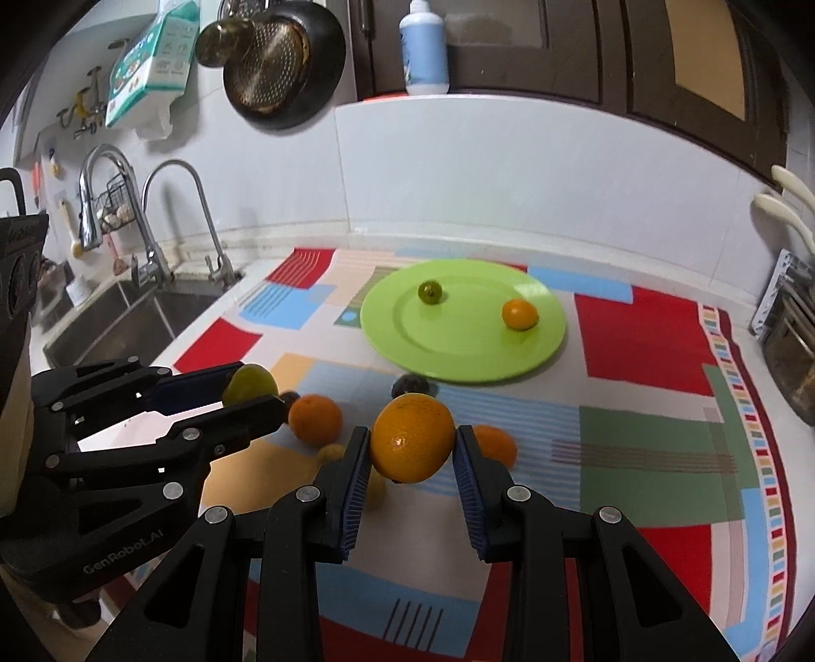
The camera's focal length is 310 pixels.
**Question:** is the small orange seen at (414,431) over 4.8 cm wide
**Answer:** no

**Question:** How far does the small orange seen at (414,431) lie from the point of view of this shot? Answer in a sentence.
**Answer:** The camera sees the small orange seen at (414,431) at a depth of 108 mm.

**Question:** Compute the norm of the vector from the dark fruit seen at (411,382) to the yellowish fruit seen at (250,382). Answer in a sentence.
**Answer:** The yellowish fruit seen at (250,382) lies at a distance from the dark fruit seen at (411,382) of about 140 mm.

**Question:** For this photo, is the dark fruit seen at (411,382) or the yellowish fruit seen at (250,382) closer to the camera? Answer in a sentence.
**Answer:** Of the dark fruit seen at (411,382) and the yellowish fruit seen at (250,382), the camera is closer to the yellowish fruit.

